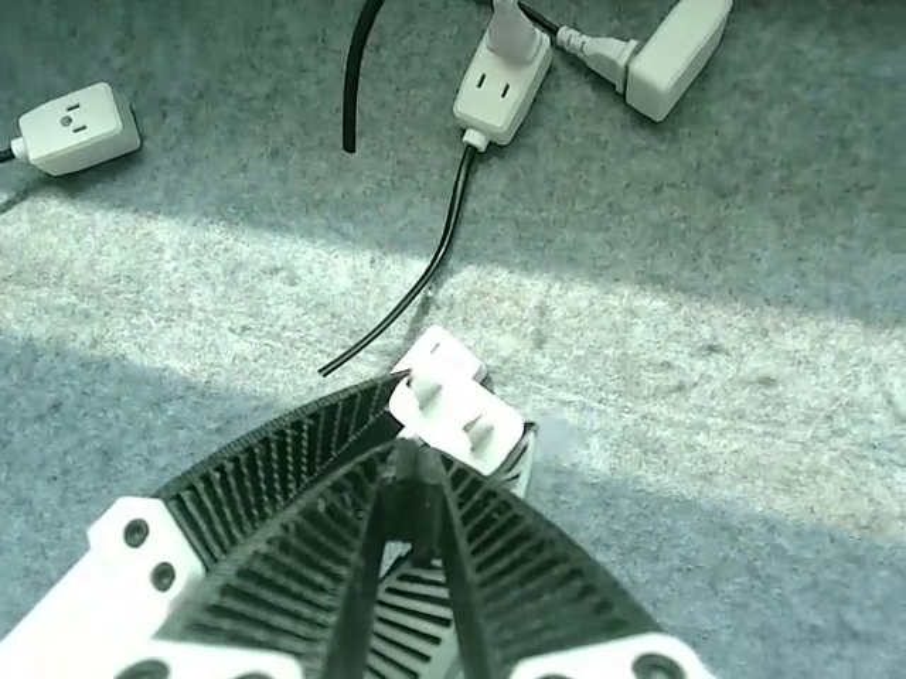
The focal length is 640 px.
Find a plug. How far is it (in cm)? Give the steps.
Pixel: (79, 130)
Opposite edges: (14, 155), (131, 111)
Size in the image = √((131 − 14)² + (155 − 111)²) = 125 px
Real size ≈ 5.7 cm
Depth = focal length × real size ÷ size in the image = 640 × 5.7 ÷ 125 = 29.2 cm
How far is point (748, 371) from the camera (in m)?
0.267
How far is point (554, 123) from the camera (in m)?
0.284
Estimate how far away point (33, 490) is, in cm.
29.9
